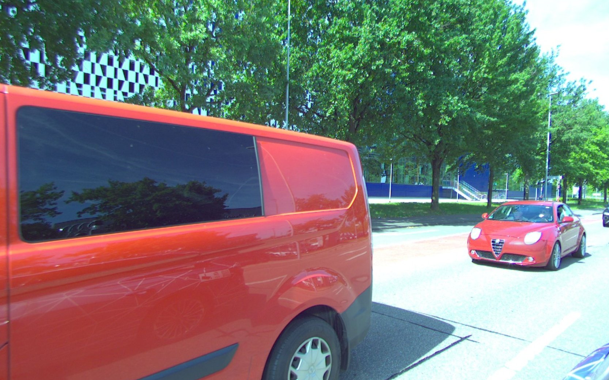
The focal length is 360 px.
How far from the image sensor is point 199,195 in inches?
89.7

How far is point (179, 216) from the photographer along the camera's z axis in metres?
1.87

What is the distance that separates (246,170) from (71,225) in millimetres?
1002

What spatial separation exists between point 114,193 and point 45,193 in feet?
0.95

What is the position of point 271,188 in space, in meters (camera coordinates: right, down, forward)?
(-0.22, -0.01, 2.33)

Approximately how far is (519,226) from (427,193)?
157 ft

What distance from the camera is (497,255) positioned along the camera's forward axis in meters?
8.00

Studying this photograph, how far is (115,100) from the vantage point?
1781 millimetres

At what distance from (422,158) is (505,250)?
1966 cm

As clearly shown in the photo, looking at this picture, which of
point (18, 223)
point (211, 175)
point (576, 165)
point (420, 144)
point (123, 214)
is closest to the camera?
point (18, 223)

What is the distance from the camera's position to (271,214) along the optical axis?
7.45 feet

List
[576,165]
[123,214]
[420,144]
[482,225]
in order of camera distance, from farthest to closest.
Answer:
[576,165], [420,144], [482,225], [123,214]

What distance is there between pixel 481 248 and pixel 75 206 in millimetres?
8228

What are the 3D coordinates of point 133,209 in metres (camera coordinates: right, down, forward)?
(-0.85, 0.10, 1.77)

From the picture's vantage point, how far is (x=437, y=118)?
17.6m

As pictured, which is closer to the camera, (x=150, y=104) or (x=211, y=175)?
(x=150, y=104)

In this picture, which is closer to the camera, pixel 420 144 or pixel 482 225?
pixel 482 225

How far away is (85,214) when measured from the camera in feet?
5.85

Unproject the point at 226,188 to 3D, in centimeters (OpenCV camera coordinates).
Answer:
(-50, -1, 230)

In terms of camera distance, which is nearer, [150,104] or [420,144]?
[150,104]

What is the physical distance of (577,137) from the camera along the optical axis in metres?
37.2

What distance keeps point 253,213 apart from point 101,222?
0.80 metres

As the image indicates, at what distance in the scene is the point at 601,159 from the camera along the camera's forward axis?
49.1 metres
